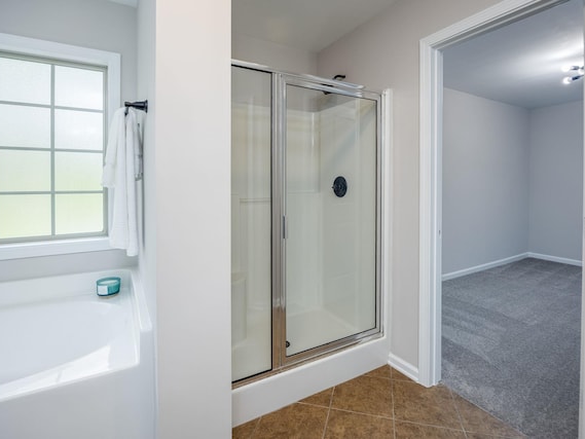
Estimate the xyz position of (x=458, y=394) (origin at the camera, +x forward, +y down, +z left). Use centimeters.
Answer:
(185, 108, -103)

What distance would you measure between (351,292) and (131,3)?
269 centimetres

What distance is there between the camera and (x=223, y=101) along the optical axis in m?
1.34

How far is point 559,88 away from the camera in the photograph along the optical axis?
401cm

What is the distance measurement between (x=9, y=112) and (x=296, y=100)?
1.94 m

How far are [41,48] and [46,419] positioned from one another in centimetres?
219

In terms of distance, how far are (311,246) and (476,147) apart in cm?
351

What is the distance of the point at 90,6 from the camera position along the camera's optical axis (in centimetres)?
217

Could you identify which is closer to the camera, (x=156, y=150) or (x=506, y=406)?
(x=156, y=150)

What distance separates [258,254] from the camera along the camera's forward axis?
1.88 m

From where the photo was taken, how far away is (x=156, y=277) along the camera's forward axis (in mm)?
1244

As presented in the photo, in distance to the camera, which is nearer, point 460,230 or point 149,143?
point 149,143

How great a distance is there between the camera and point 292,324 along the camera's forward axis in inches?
81.0

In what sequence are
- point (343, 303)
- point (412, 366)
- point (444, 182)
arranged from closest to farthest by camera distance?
point (412, 366), point (343, 303), point (444, 182)

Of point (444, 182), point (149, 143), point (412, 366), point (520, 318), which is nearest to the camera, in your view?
point (149, 143)

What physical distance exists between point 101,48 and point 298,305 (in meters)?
2.31

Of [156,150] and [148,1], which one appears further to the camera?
[148,1]

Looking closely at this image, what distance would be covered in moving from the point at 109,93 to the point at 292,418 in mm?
2501

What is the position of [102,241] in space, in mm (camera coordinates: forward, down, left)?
(2302, 158, 1396)

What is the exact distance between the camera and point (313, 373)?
6.22ft

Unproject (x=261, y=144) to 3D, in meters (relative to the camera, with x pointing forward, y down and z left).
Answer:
(1.84, -0.45, 0.18)

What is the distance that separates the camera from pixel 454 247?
4197 mm

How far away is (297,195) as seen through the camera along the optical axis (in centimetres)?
221
